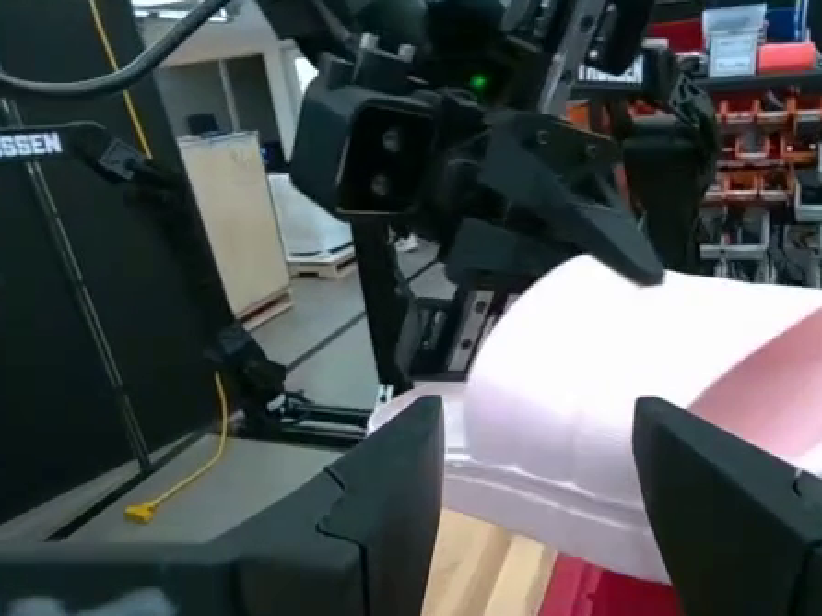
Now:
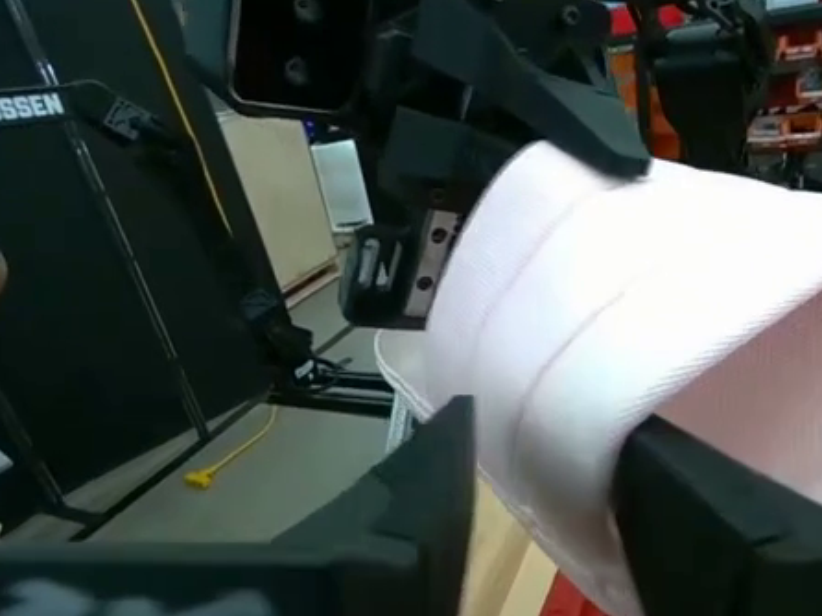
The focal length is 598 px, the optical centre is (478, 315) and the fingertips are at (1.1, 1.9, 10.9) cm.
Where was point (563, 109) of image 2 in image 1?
[598, 232]
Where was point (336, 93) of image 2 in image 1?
[404, 199]
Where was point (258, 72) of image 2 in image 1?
[353, 187]
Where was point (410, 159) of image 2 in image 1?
[472, 256]
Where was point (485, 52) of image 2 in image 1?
[537, 185]
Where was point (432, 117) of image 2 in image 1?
[491, 225]
